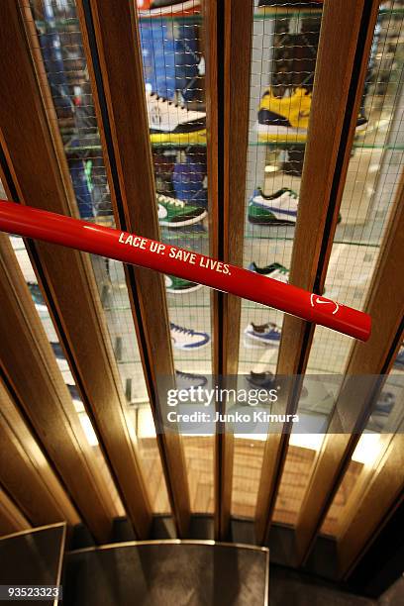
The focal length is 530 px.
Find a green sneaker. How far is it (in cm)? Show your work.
Location: (177, 212)
Opposite edges: (158, 208), (204, 217)
Span in the image = √((204 − 158)² + (217 − 208)²) = 47 px
Real span ≈ 16.0 cm
Depth = focal length × real span ÷ span in the image = 530 × 16.0 ÷ 47 = 180.4 cm
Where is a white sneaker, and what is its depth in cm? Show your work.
Location: (171, 116)
Opposite edges: (148, 108), (205, 127)
Span in the image = √((205 − 148)² + (127 − 108)²) = 60 px
Real span ≈ 18.7 cm
Depth = focal length × real span ÷ span in the image = 530 × 18.7 ÷ 60 = 165.2 cm
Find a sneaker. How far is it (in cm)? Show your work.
Location: (288, 116)
Opposite edges: (258, 117), (363, 115)
Span in the image = √((363 − 258)² + (117 − 115)²) = 105 px
Real span ≈ 32.0 cm
Depth = focal length × real span ÷ span in the image = 530 × 32.0 ÷ 105 = 161.5 cm
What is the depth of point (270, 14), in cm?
147.2
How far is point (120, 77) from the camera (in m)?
1.521
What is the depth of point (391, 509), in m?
2.443
